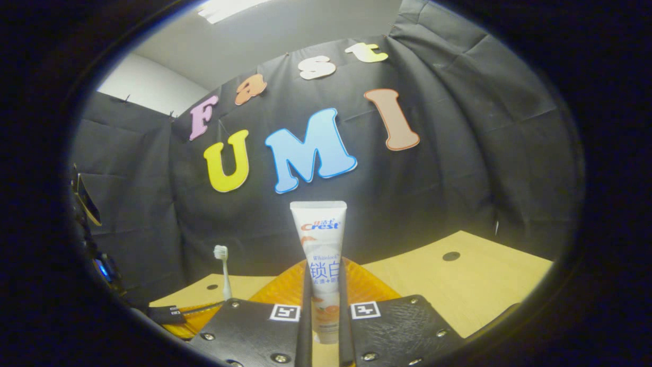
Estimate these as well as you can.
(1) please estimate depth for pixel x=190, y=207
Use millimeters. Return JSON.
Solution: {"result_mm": 733}
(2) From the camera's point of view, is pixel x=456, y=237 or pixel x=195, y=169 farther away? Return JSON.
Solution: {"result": "pixel x=195, y=169"}
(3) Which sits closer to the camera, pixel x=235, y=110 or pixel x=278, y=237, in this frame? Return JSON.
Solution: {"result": "pixel x=278, y=237"}
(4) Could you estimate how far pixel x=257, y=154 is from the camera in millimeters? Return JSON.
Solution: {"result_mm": 733}
